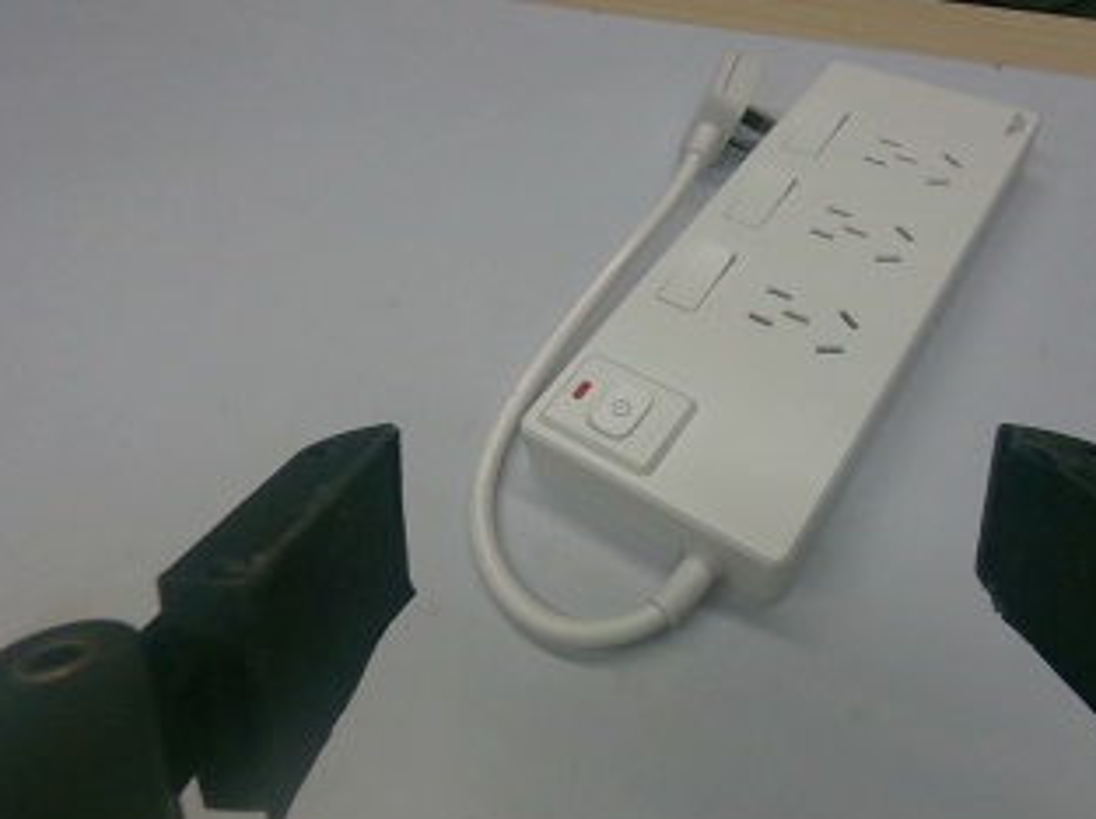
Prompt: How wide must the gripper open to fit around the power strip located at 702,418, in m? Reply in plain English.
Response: Somewhere near 0.085m.

